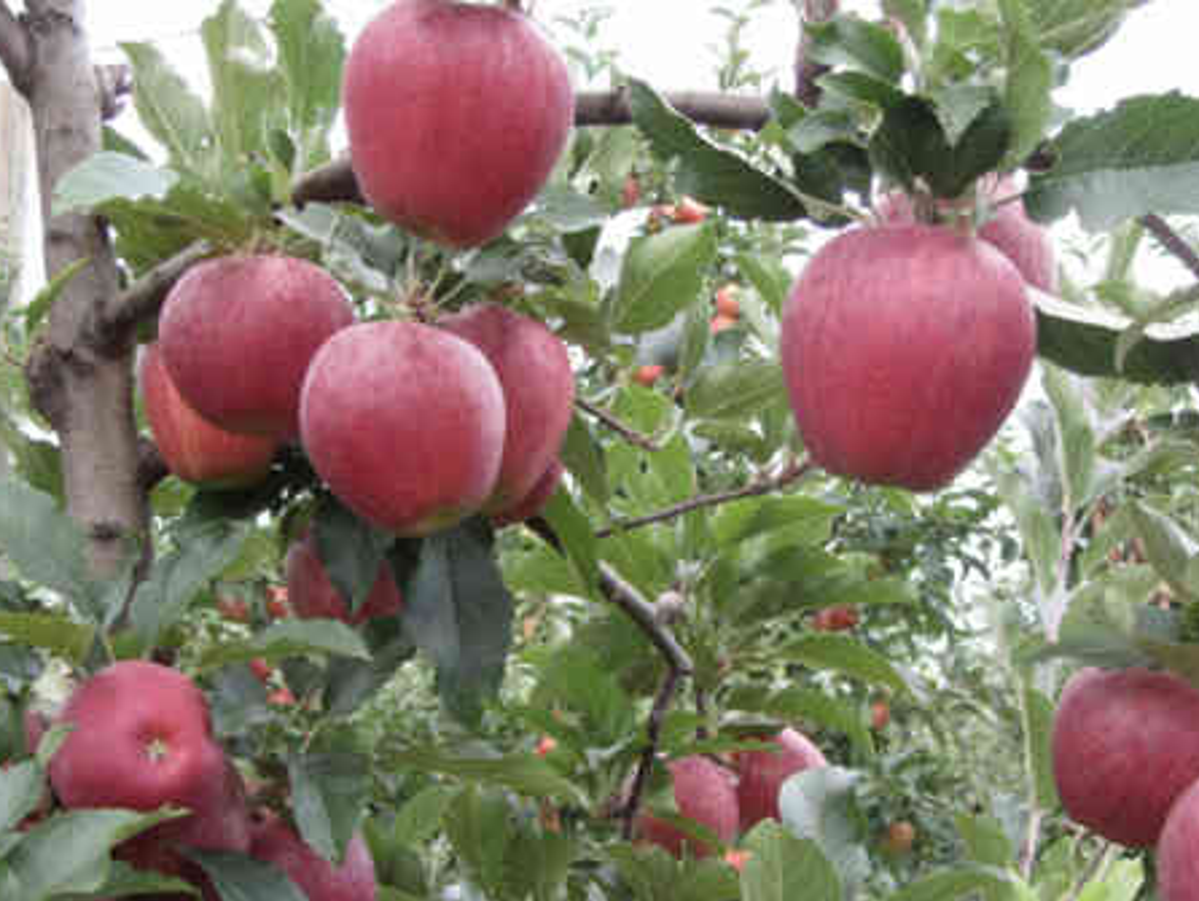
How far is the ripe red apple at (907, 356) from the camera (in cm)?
60.4
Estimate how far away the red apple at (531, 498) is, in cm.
83.9
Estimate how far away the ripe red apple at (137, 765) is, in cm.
68.3
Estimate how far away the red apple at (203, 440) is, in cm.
81.3
